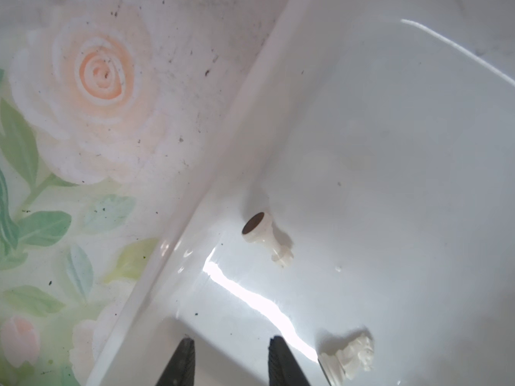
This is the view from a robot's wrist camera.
From this camera angle, which side of the white knight located at (347, 359) should you avoid searching to find the white rook located at (268, 238): right or left? -> right
Of the two upright gridlines in a rule-of-thirds overlay, which one, left or right, is more distant from the white knight located at (347, 359)? -> left
Does a band rising from the image's bottom edge touch the white knight located at (347, 359) before it touches the white rook located at (268, 238)? -> yes
